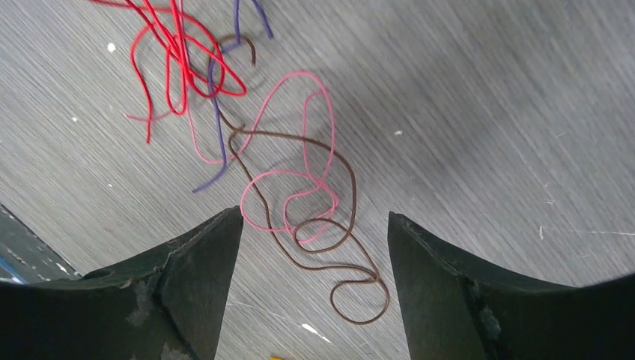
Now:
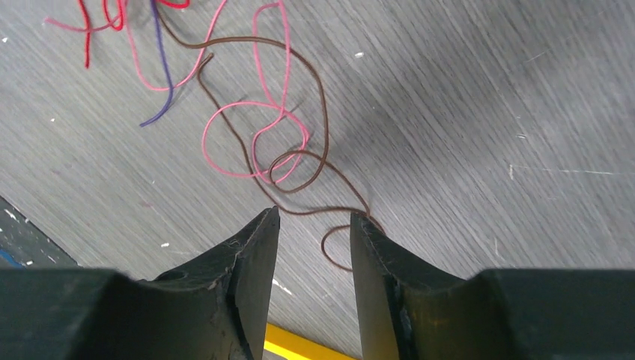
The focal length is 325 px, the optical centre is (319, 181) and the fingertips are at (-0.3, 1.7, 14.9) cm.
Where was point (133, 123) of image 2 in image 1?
[185, 189]
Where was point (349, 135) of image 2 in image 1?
[386, 198]
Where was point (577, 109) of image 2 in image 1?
[600, 179]
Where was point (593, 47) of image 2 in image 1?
[611, 128]
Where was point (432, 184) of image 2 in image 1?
[466, 243]
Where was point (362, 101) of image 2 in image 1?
[400, 171]
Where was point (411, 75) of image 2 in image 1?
[445, 150]
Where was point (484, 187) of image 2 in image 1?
[516, 246]
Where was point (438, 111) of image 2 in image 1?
[471, 180]
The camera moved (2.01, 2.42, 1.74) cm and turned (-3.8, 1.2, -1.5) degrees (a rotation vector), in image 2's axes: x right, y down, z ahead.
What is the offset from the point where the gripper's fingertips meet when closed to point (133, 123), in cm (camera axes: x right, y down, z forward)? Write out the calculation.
Match in image 1: (185, 189)
Lens distortion: small
Without the rotation = (185, 189) rotated by (3.8, -1.2, 1.5) degrees = (177, 164)
Shift in x = 177 - 133 = 44 px
Pixels from centre = 177 - 319 = -142 px
Depth = (focal length × move right - pixels from centre × move ahead) / shift = (325 × 2.01 - (-142) × 1.74) / 44 = (653.25 - (-247.08)) / 44 = 900.33 / 44 = 20.5 cm
Right of the camera = (x - centre x) × depth / focal length = (133 - 319) × 20.5 / 325 = -11.7 cm
Down from the camera = (y - centre y) × depth / focal length = (123 - 181) × 20.5 / 325 = -3.7 cm
From the fingertips = (right, down, depth) - fingertips = (-11.7, -3.7, 20.5) - (-0.3, 1.7, 14.9) = (-11.4, -5.4, 5.6) cm
Between the fingers? no
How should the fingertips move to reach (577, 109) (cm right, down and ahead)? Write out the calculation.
Match in image 1: (600, 179)
Lens distortion: small
Without the rotation = (600, 179) rotated by (3.8, -1.2, 1.5) degrees = (589, 165)
Shift in y = 165 - 109 = 56 px
Pixels from centre = 165 - 181 = -16 px
Depth = (focal length × move down - pixels from centre × move ahead) / shift = (325 × 2.42 - (-16) × 1.74) / 56 = (786.5 - (-27.84)) / 56 = 814.34 / 56 = 14.5 cm
Right of the camera ≈ 11.7 cm
Down from the camera ≈ -3.2 cm
From the fingertips = (right, down, depth) - fingertips = (11.7, -3.2, 14.5) - (-0.3, 1.7, 14.9) = (12.0, -4.9, -0.4) cm
Between the fingers? no
